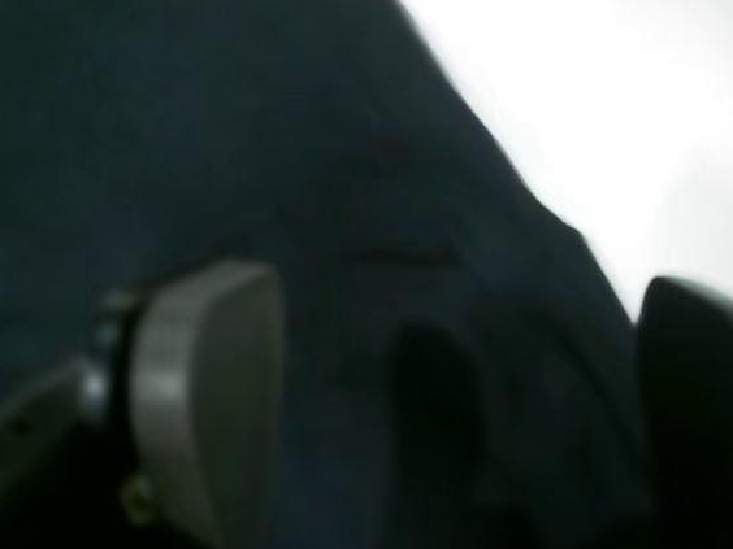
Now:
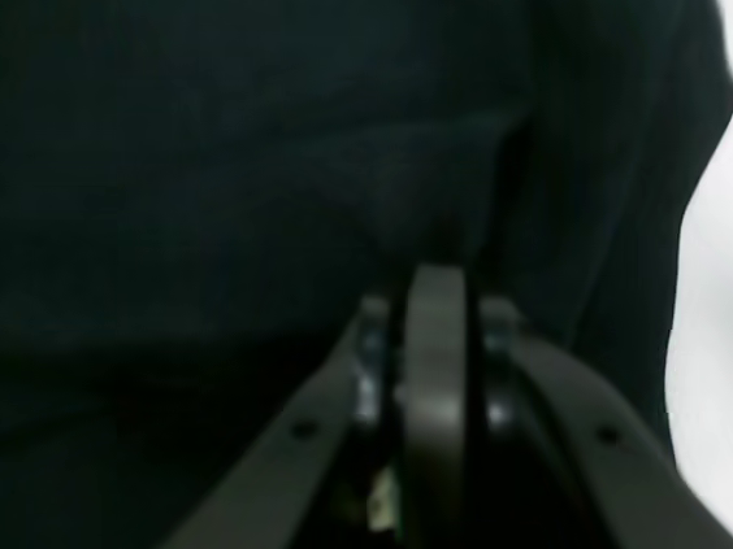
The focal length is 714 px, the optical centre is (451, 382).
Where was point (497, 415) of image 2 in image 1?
moved
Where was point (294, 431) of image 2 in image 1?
on the gripper
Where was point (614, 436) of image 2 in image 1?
on the gripper
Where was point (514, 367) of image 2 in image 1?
on the gripper
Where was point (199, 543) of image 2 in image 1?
on the gripper
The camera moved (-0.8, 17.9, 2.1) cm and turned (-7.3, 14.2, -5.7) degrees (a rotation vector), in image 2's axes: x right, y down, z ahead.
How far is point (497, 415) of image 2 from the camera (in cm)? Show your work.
In image 1: it moved, so can't triangulate
Depth by eye: about 9.8 cm
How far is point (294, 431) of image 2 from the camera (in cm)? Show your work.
In image 1: it moves with the camera, so can't triangulate
Depth by eye: about 8.8 cm
